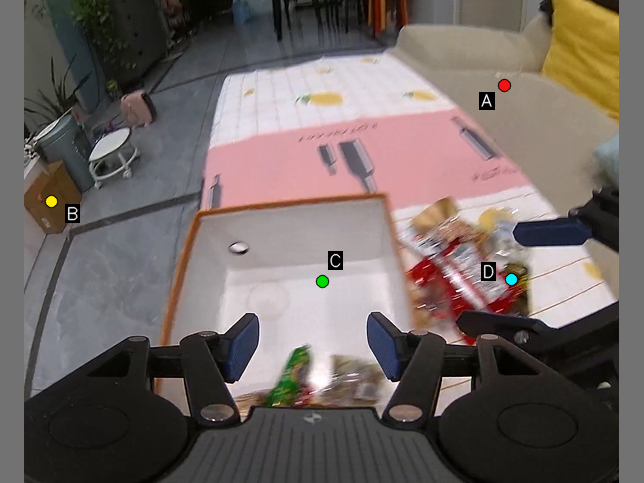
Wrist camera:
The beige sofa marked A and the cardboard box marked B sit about 186.3 cm from each other.
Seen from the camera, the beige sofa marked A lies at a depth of 76.2 cm.
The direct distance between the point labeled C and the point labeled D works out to 23.2 cm.
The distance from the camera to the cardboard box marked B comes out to 110.3 cm.
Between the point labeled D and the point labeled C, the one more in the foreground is the point labeled D.
